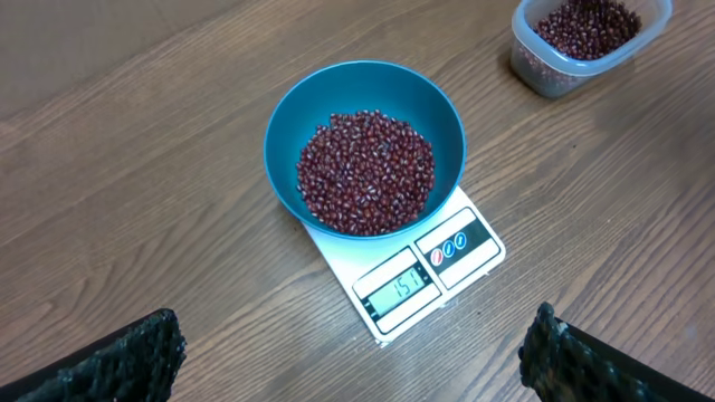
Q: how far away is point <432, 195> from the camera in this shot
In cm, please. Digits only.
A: 33.1
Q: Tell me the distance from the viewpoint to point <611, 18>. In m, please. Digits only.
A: 0.421
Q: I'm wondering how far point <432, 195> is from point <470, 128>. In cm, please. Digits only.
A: 13.5
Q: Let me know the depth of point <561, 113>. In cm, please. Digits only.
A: 42.4
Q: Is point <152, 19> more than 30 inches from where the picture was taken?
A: no
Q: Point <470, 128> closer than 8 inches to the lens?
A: no
